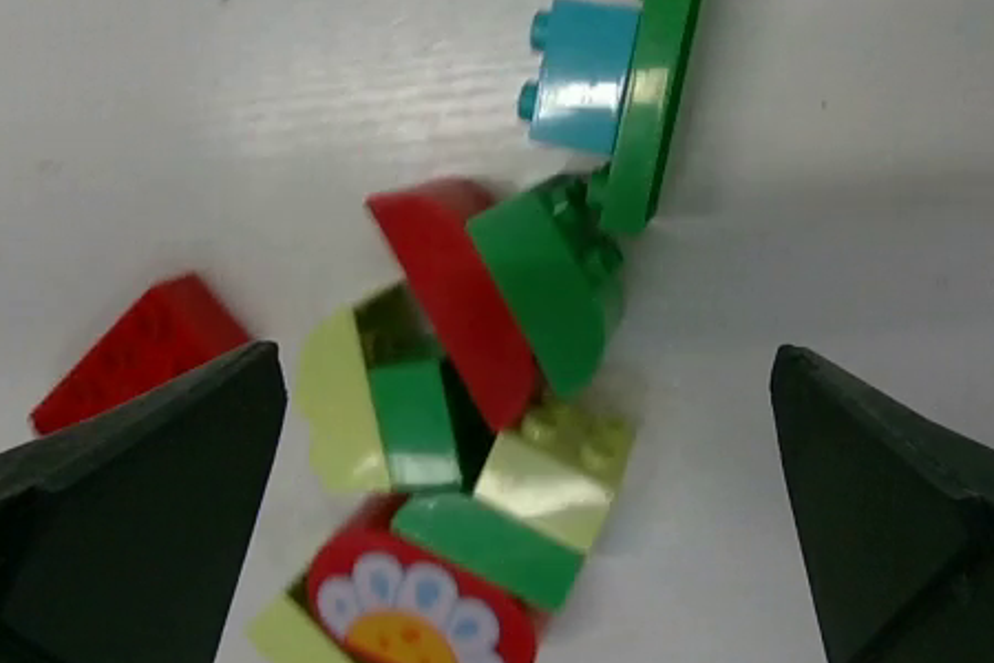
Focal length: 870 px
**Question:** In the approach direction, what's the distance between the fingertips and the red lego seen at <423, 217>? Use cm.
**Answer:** 5.4 cm

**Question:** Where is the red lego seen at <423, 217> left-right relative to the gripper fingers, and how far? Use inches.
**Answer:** 1.0 in left

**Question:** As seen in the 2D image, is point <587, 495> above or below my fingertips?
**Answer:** below

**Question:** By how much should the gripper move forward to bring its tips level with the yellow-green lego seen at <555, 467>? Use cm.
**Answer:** 1.2 cm

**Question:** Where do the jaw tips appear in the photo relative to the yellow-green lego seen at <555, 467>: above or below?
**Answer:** above

